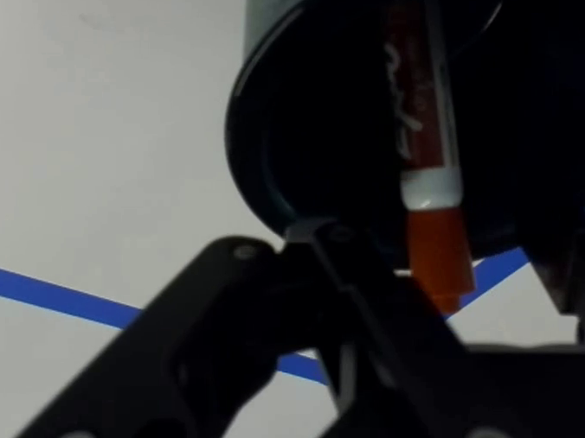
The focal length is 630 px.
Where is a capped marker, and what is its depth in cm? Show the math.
Location: (424, 104)
Edge pixels: (402, 158), (458, 151)
Span in the image = √((458 - 402)² + (158 - 151)²) = 56 px
True span ≈ 1.5 cm
Distance = focal length × true span / span in the image = 630 × 1.5 / 56 = 16.9 cm
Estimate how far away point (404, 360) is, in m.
0.08
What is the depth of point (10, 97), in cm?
24.6
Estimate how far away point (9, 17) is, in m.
0.22
